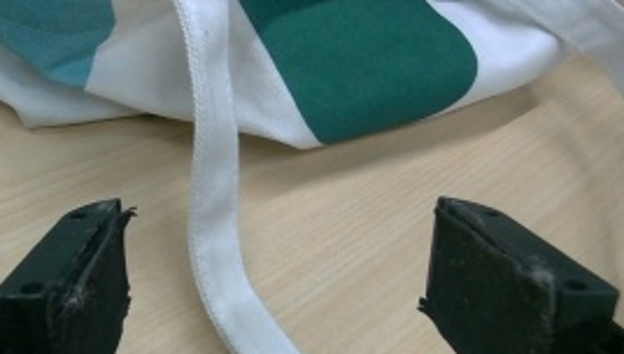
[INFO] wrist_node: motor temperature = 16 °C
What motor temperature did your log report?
16 °C
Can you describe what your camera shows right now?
A white fabric item with green and blue patches lies on a light wood-grain surface. A long white strap runs from it down towards the bottom of the view. My two dark, worn gripper fingers show at the lower left and right.
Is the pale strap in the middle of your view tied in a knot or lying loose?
The part of the strap in view is lying loose, with no knot.
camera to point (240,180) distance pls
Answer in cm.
19.4 cm.
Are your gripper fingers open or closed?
Open
